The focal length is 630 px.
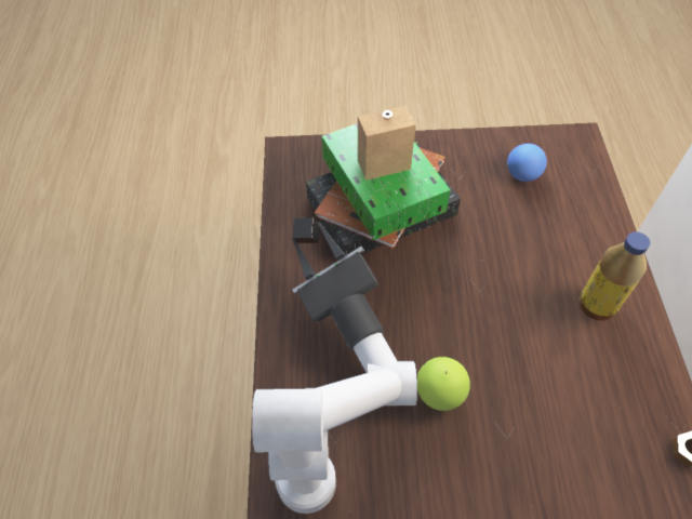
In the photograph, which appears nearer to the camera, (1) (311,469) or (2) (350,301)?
(1) (311,469)

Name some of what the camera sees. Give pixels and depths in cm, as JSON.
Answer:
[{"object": "ball", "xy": [527, 162], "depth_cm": 110.9}, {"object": "block", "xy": [305, 230], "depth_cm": 97.9}, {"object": "box", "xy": [385, 143], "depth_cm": 96.1}]

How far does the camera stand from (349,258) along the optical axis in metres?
0.952

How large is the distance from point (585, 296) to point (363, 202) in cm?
37.1

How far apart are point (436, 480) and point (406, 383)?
13.7 centimetres

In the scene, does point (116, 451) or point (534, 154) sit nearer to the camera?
point (534, 154)

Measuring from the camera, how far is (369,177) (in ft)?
3.331

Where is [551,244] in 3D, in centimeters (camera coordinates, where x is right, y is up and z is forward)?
(34.7, 2.5, 108.2)

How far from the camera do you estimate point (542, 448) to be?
89.0 cm

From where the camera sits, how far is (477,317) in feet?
3.301

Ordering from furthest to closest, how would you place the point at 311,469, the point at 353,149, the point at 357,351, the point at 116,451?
the point at 116,451 → the point at 353,149 → the point at 357,351 → the point at 311,469

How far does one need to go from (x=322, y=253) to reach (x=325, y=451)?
0.422 metres

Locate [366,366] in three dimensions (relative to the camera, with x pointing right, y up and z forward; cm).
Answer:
(2.8, -15.2, 90.1)

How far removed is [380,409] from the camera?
92.3 cm

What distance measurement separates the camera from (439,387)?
0.873 metres

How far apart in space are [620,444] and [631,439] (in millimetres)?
20

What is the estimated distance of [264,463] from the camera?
88.0 centimetres

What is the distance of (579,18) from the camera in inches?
101.74
